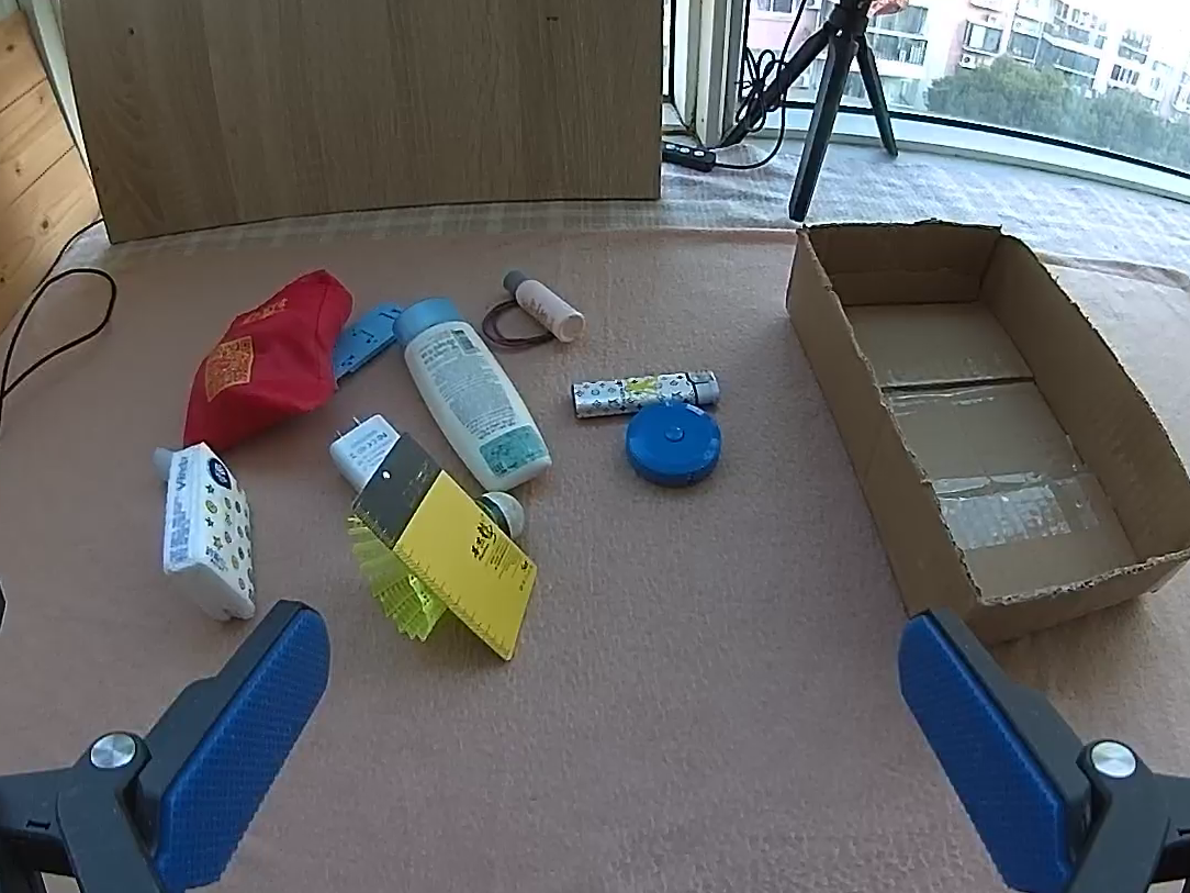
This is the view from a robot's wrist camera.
(1) I'm wondering whether the bottle at column 457, row 378 is less wide than 3 centimetres. True or false?
Solution: false
(2) Teleop here, how wide is the blue round lid at column 671, row 437 so I can set the jaws? Tell me briefly.
Solution: Looks like 4.8 centimetres.
(3) Estimate the camera's range to the cardboard box at column 1024, row 482. Answer in a sentence.
Solution: It's about 33.1 centimetres away.
(4) How far away does the bottle at column 457, row 378 sit from the point where this was shot? Answer in a sentence.
Solution: The bottle at column 457, row 378 sits about 35.9 centimetres away.
